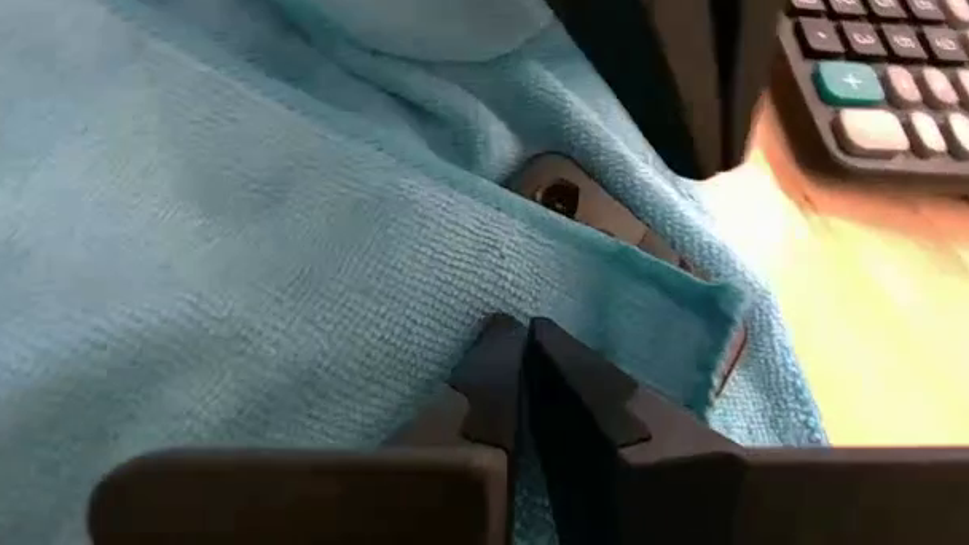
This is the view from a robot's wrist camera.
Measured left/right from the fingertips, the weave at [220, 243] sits 7 centimetres to the left.
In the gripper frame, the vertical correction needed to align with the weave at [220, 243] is 2 centimetres up.
